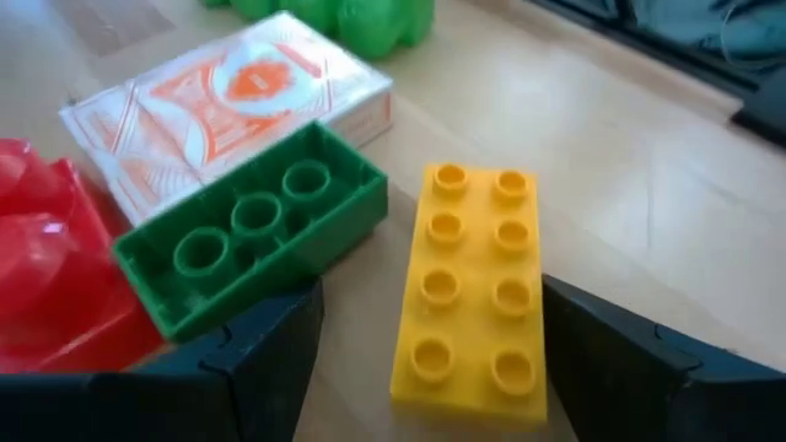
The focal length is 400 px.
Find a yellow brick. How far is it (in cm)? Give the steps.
Position in the image: (470, 285)
Edges: (406, 288), (541, 302)
Size in the image = sqrt((541 - 406)^2 + (302 - 288)^2) = 136 px
Physical size ≈ 3.0 cm
Depth = focal length * physical size / size in the image = 400 * 3.0 / 136 = 8.8 cm
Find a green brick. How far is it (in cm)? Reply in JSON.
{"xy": [252, 227], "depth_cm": 10.3}
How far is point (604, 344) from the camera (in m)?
0.075
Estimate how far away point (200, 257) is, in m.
0.097
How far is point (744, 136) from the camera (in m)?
0.143
